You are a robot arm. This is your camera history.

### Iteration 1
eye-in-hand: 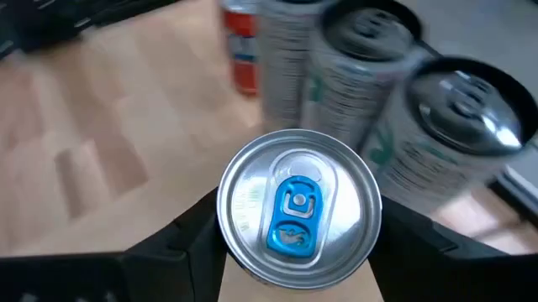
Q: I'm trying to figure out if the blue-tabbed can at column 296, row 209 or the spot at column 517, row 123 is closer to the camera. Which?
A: The blue-tabbed can at column 296, row 209.

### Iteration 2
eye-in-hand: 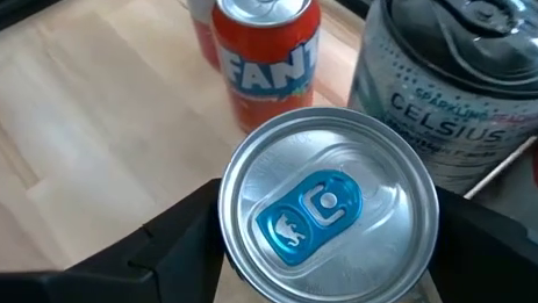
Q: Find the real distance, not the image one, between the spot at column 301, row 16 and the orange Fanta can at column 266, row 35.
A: 2.2 cm.
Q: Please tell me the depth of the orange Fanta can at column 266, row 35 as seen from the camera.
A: 20.1 cm.
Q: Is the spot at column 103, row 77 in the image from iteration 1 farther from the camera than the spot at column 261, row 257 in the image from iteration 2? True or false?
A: True.
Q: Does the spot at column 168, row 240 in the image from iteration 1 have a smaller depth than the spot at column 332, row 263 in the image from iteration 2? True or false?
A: True.
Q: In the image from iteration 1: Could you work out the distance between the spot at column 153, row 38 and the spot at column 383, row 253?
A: 47.4 cm.
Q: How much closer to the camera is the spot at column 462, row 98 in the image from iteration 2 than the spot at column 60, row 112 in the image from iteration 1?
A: 27.7 cm.
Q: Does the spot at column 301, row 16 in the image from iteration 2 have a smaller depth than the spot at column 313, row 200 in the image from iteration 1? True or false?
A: False.
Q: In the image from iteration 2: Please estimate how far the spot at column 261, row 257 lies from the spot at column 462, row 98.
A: 5.8 cm.
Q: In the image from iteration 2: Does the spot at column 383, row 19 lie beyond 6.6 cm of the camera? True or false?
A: True.
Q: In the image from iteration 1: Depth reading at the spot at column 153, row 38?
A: 43.8 cm.
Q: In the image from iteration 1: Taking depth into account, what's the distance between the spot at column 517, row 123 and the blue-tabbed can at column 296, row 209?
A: 9.9 cm.
